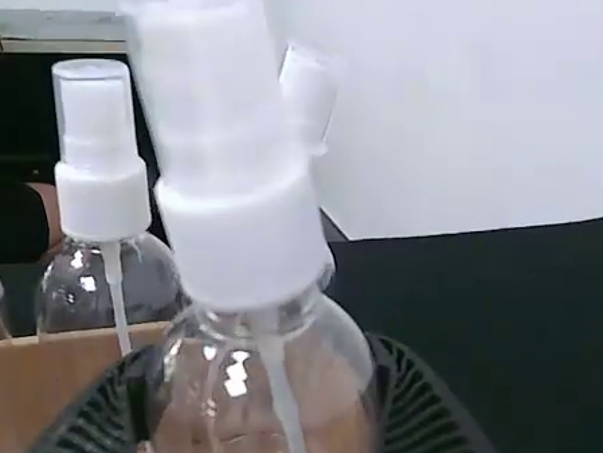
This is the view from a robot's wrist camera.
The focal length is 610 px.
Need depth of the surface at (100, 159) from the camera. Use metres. 0.15 metres
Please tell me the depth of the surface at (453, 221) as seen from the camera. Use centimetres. 85 centimetres
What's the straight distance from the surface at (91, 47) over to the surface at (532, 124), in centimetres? 114 centimetres
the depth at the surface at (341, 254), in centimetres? 37 centimetres
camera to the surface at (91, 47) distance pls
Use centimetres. 147 centimetres
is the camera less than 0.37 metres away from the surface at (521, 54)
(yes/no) no
